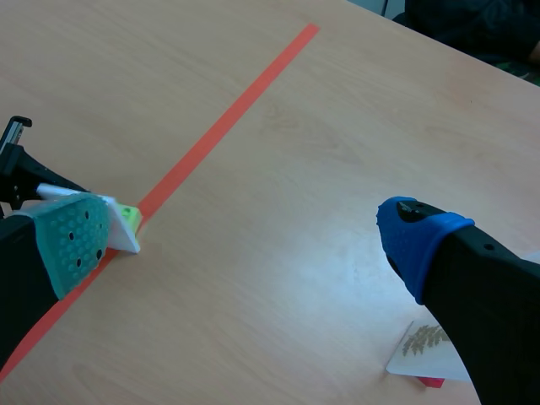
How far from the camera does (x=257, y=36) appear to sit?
488 mm

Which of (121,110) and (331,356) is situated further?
(121,110)

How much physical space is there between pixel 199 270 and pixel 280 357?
11.1cm

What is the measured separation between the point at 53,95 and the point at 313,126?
32.2 cm

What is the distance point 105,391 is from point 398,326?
0.879 feet

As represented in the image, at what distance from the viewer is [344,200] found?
14.85 inches

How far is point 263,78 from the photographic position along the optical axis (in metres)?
0.45

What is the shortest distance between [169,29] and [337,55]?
249mm

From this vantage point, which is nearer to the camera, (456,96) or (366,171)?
(366,171)

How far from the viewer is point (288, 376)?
0.952ft

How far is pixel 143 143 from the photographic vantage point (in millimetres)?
381

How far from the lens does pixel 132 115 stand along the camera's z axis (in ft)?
1.30

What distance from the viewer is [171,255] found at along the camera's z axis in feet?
1.07

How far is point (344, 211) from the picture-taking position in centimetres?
37.1

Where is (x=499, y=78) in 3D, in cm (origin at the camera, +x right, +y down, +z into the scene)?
(34.7, -19.1, 50.5)

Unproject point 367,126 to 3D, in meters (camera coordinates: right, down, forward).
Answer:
(0.120, -0.097, 0.431)

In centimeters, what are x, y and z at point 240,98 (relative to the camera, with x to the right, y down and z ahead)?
(-4.6, -13.4, 42.9)

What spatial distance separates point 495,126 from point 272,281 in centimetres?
38.4

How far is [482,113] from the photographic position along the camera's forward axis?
0.47 meters

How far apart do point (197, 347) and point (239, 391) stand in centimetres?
5.2

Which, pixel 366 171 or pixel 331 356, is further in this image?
pixel 366 171

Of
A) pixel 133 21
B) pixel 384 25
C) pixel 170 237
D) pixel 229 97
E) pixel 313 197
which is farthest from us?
pixel 384 25

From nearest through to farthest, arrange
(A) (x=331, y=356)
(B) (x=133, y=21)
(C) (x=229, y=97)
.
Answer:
(A) (x=331, y=356), (C) (x=229, y=97), (B) (x=133, y=21)
